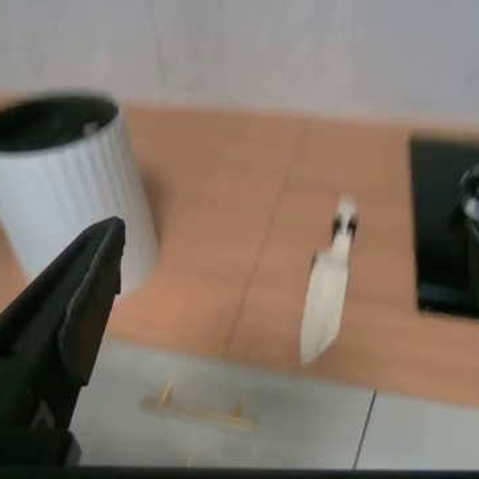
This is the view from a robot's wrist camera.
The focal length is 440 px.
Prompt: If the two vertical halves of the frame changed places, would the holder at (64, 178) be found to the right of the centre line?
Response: yes

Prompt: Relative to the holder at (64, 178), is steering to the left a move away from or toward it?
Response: toward

